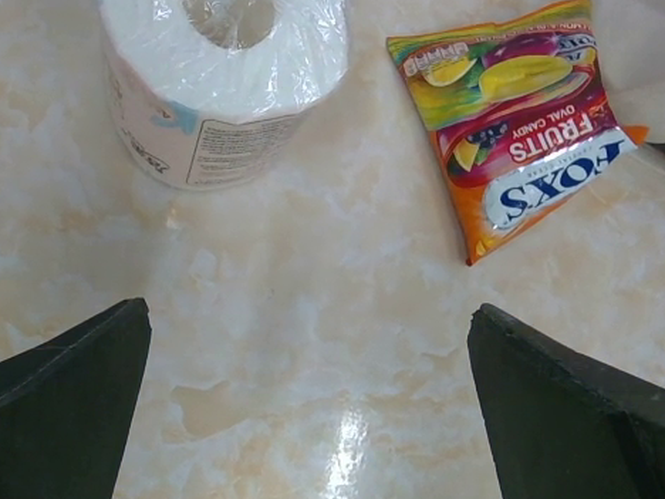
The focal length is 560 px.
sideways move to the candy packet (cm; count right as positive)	12.3
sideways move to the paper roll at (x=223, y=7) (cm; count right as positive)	-3.4
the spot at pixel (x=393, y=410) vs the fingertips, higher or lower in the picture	lower
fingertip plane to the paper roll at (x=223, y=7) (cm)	13.6
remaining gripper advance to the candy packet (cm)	20.1
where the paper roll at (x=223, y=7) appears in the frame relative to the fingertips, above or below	above
